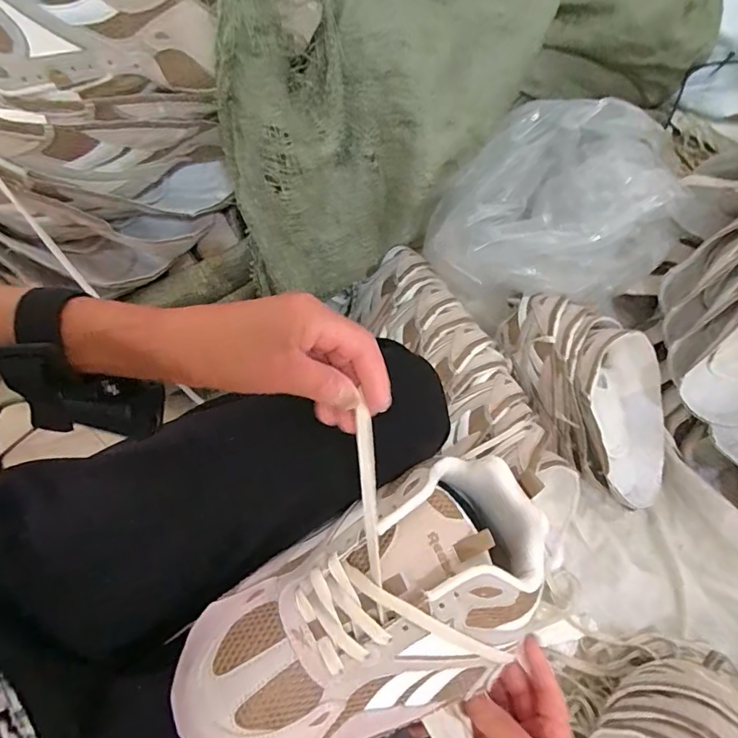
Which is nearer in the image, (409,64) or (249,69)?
(249,69)

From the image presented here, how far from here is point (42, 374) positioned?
0.24 meters

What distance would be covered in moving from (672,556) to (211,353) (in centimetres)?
70.1

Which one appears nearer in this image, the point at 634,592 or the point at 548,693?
the point at 548,693

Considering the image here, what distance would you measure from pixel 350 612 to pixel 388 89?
17.50 inches

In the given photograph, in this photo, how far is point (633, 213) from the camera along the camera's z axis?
590 millimetres

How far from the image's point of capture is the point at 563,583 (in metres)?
0.65

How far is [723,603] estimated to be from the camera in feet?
2.08

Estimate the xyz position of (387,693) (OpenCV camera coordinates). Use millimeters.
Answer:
(11, 191, 289)

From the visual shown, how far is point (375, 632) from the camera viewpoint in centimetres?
28.3

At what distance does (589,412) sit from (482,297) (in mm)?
233

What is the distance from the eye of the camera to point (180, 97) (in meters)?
0.41

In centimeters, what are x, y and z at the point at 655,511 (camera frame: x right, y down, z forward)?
(40.0, 20.0, 68.8)

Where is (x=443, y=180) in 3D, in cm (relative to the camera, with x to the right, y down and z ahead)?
(8.2, -20.6, 53.9)

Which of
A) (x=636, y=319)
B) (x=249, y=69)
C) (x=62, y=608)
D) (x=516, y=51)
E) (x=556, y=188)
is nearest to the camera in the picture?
(x=62, y=608)

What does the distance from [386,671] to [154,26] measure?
1.557 feet

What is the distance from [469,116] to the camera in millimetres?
484

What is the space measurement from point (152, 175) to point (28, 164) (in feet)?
0.32

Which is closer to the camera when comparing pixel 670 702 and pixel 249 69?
pixel 249 69

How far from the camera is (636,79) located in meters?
0.85

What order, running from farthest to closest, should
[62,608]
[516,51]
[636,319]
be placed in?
[636,319] > [516,51] > [62,608]

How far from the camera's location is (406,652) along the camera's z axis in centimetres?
28.6

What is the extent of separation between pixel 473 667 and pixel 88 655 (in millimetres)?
248
